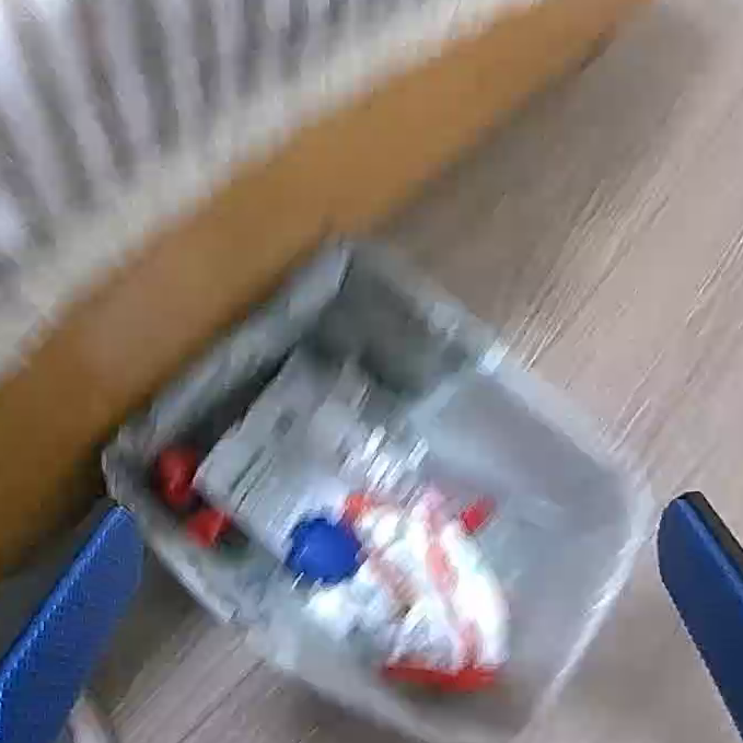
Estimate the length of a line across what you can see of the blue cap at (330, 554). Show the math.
True span ≈ 5.8 cm
Endpoints: (291, 534), (358, 568)
Apparent span = sqrt((358 - 291)^2 + (568 - 534)^2) = 75 px
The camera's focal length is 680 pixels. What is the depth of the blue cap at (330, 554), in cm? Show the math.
Depth = focal length * true span / apparent span = 680 * 5.8 / 75 = 52.6 cm
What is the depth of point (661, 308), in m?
0.740
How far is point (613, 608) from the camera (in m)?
0.596
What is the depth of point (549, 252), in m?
0.722
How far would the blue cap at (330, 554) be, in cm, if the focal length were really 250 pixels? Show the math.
Depth = focal length * true span / apparent span = 250 * 5.8 / 75 = 19.3 cm
